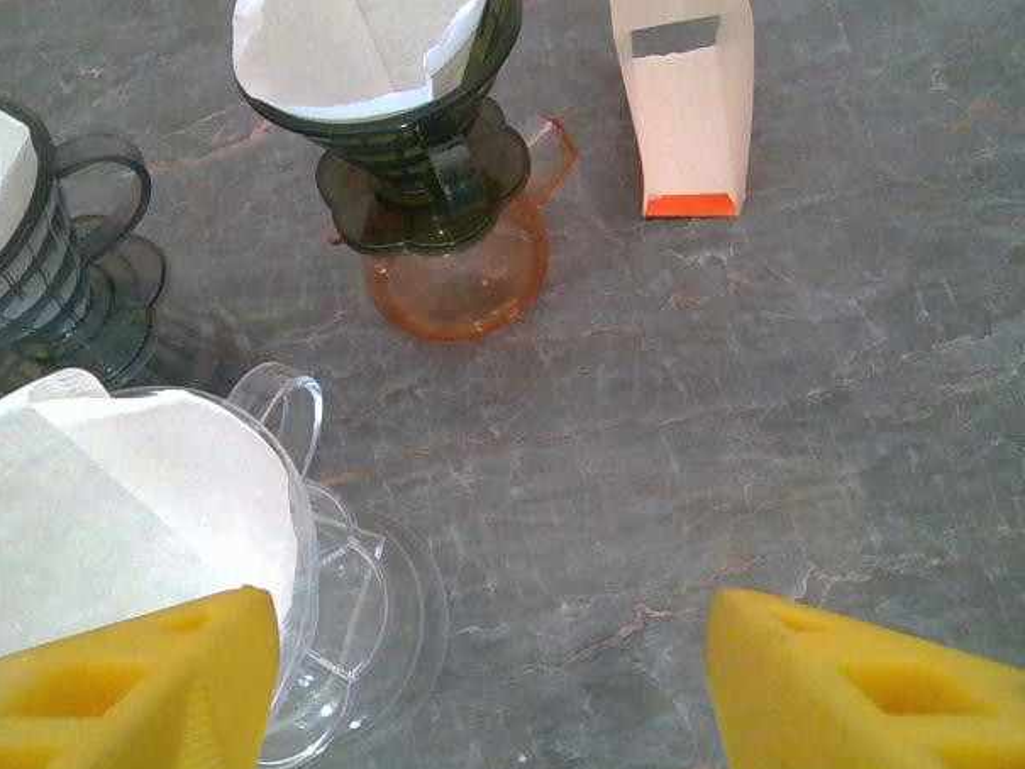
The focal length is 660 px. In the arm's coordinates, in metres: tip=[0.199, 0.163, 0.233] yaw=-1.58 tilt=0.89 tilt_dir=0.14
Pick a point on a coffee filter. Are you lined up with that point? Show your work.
Coffee filter: at (109, 514)
Where the gripper would land, going straight down: (578, 656)
Error right in the picture ≈ -0.116 m
Error up in the picture ≈ 0.033 m
Picture right, in the arm's axes = (cos(yaw), sin(yaw)) = (cos(-1.58), sin(-1.58)) = (-0.009, -1.000)
Picture up, in the arm's axes = (-sin(yaw), cos(yaw)) = (1.000, -0.009)
Move = error right × picture right + error up × picture up = -0.116 × (-0.009, -1.000) + 0.033 × (1.000, -0.009) = (0.034, 0.116) m
New position = tip + move = (0.199, 0.163) + (0.034, 0.116) = (0.233, 0.279) m
Length of the move = √(0.034² + 0.116²) = 0.121 m
Lined up (within 0.02 m)? 0.121 ≥ 0.02, so no
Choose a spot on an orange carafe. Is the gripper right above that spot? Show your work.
Orange carafe: at (458, 285)
Where the gripper would land, going straight down: (578, 656)
Error right in the picture ≈ -0.054 m
Error up in the picture ≈ 0.187 m
Picture right, in the arm's axes = (cos(yaw), sin(yaw)) = (cos(-1.58), sin(-1.58)) = (-0.009, -1.000)
Picture up, in the arm's axes = (-sin(yaw), cos(yaw)) = (1.000, -0.009)
Move = error right × picture right + error up × picture up = -0.054 × (-0.009, -1.000) + 0.187 × (1.000, -0.009) = (0.187, 0.052) m
New position = tip + move = (0.199, 0.163) + (0.187, 0.052) = (0.386, 0.215) m
Length of the move = √(0.187² + 0.052²) = 0.194 m
Lined up (within 0.02 m)? 0.194 ≥ 0.02, so no
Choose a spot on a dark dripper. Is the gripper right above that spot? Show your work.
Dark dripper: at (407, 139)
Where the gripper would land, going straight down: (578, 656)
Error right in the picture ≈ -0.040 m
Error up in the picture ≈ 0.159 m
Picture right, in the arm's axes = (cos(yaw), sin(yaw)) = (cos(-1.58), sin(-1.58)) = (-0.009, -1.000)
Picture up, in the arm's axes = (-sin(yaw), cos(yaw)) = (1.000, -0.009)
Move = error right × picture right + error up × picture up = -0.040 × (-0.009, -1.000) + 0.159 × (1.000, -0.009) = (0.159, 0.039) m
New position = tip + move = (0.199, 0.163) + (0.159, 0.039) = (0.358, 0.202) m
Length of the move = √(0.159² + 0.039²) = 0.164 m
Lined up (within 0.02 m)? 0.164 ≥ 0.02, so no
